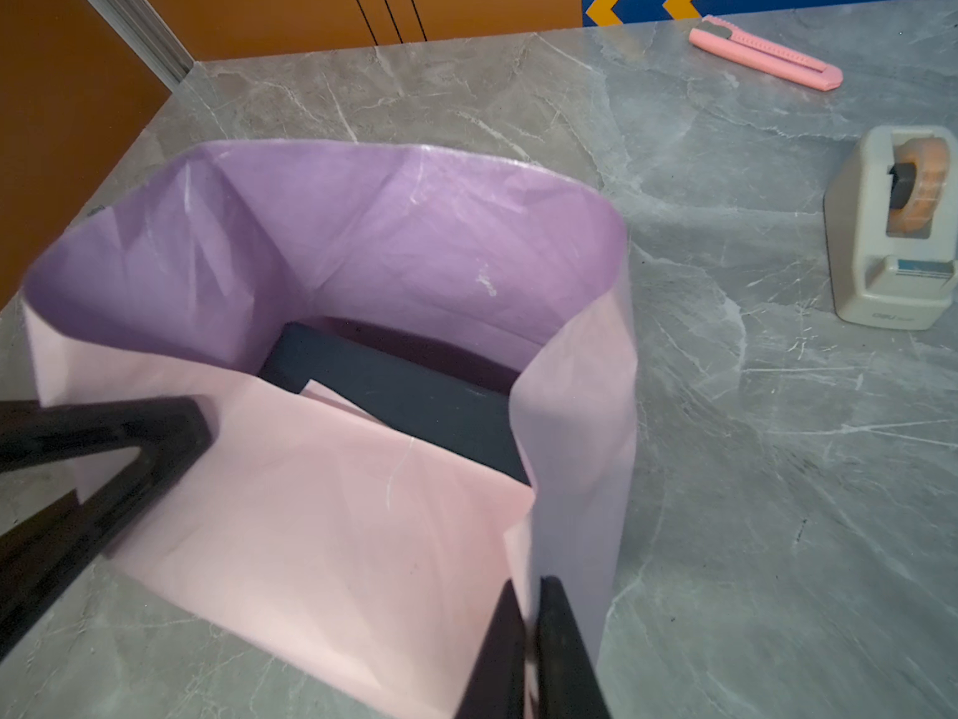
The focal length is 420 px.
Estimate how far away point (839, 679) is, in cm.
20.1
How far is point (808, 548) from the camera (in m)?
0.23
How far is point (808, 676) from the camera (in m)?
0.20
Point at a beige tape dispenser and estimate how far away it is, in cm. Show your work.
Location: (894, 196)
Edges: (892, 327), (895, 126)
Span in the image = sqrt((895 - 892)^2 + (327 - 126)^2) = 201 px
Physical span: about 12.1 cm
Depth = focal length * physical span / span in the image = 420 * 12.1 / 201 = 25.3 cm
